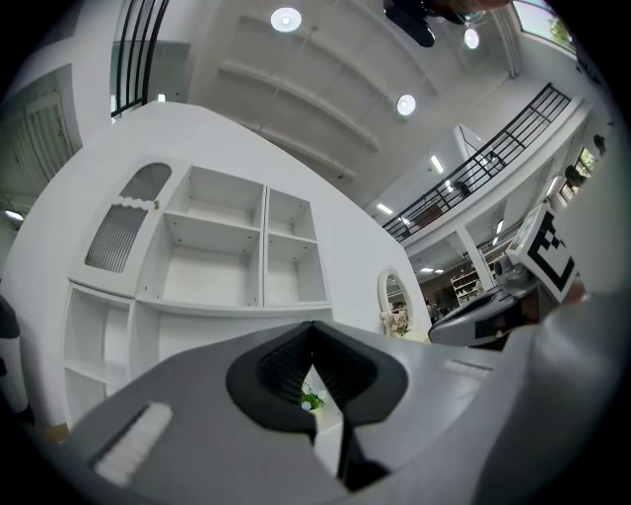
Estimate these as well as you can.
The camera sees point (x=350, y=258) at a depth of 1.24m.
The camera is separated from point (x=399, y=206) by 5.71m.
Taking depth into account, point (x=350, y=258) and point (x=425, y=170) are 6.32m apart.
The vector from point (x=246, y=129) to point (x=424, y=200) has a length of 5.27m.
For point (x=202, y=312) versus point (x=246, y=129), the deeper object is point (x=246, y=129).
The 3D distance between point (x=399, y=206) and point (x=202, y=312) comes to 7.02m.
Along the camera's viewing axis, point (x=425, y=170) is 4.67m out.
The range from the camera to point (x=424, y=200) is 4.14m.
